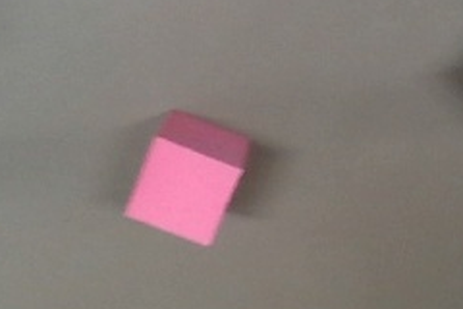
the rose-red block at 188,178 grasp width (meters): 0.06
